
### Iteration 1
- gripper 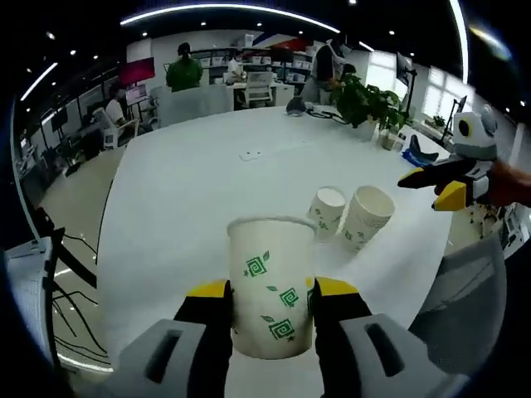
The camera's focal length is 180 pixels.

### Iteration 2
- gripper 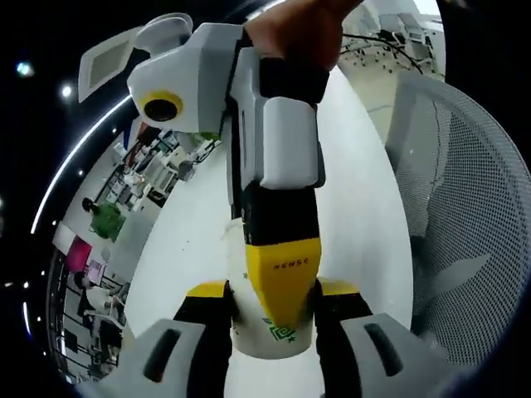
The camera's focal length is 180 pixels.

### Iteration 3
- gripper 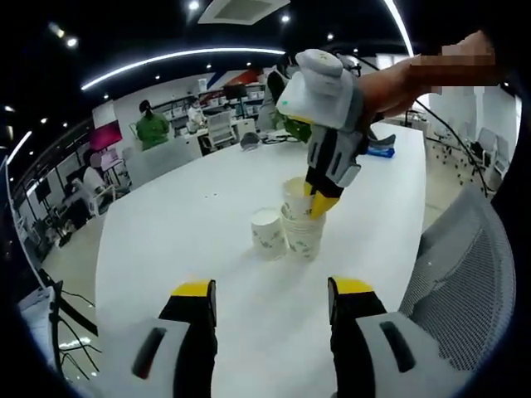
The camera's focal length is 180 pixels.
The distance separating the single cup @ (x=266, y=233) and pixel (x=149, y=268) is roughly 31.1 centimeters.
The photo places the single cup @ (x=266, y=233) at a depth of 29.9 centimeters.
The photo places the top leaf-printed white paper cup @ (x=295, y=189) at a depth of 28.0 centimeters.
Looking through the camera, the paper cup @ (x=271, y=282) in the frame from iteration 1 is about 8.1 centimeters away.
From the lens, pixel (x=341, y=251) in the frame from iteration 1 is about 29.5 centimeters away.
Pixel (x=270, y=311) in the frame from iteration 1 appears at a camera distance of 7.6 centimeters.
